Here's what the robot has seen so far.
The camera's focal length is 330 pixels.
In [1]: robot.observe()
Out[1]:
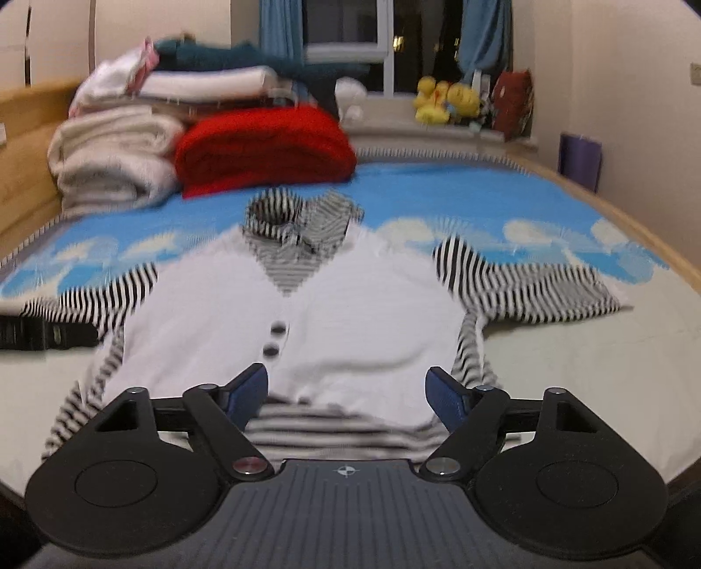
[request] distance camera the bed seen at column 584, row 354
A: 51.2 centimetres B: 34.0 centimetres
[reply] B
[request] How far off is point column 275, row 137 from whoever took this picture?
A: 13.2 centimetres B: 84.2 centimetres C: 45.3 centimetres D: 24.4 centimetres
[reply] B
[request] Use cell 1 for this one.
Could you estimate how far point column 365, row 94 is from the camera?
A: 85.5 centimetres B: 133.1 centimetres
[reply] B
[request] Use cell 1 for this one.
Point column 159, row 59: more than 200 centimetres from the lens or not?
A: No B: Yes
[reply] A
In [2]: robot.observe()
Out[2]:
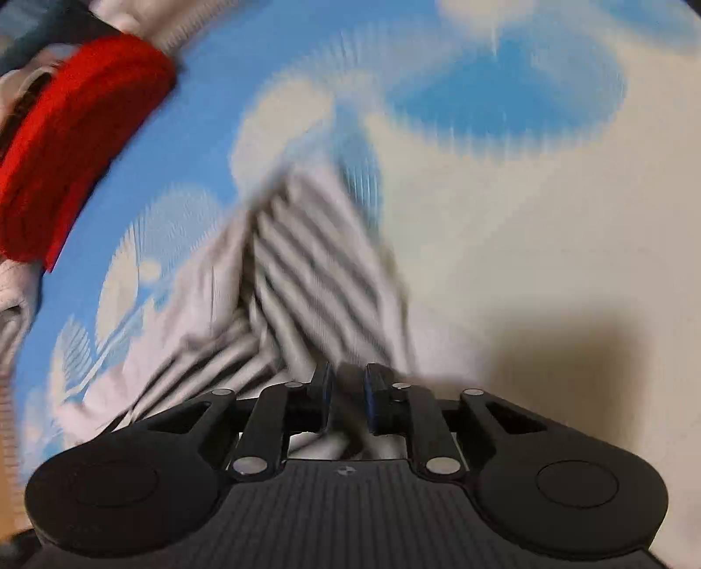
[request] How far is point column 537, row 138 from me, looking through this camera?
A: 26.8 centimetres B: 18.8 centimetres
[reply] B
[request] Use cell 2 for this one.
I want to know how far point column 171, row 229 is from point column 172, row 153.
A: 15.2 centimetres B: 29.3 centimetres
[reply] A
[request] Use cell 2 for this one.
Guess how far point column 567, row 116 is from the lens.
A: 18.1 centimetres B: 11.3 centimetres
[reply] A
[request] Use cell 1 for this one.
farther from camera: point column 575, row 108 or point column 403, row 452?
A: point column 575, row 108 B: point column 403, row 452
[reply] A
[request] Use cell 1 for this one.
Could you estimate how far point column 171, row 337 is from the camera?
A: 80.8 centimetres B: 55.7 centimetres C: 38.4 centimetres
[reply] C
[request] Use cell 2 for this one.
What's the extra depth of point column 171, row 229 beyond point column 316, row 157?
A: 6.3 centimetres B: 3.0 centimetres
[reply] A
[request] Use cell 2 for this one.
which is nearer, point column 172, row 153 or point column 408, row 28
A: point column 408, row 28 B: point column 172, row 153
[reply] A
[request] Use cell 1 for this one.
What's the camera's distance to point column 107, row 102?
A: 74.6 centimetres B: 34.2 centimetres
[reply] A
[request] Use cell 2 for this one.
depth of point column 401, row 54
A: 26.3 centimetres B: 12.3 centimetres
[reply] A
